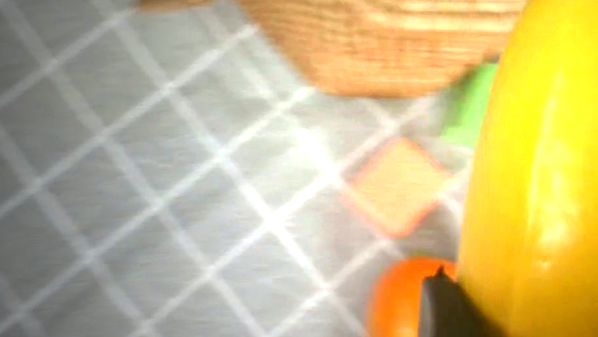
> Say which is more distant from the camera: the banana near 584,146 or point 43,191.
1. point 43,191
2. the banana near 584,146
1
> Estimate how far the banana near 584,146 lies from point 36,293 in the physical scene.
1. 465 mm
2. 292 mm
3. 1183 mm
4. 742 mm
2
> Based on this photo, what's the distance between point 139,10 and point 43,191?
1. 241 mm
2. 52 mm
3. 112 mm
3
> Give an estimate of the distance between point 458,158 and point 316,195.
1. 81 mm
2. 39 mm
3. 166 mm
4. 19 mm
1
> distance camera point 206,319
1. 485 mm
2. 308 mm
2
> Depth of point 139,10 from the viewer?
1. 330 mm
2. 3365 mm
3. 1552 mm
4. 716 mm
1
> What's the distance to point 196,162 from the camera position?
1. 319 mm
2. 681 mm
1
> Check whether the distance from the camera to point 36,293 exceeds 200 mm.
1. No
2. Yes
2
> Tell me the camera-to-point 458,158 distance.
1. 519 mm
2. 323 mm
2
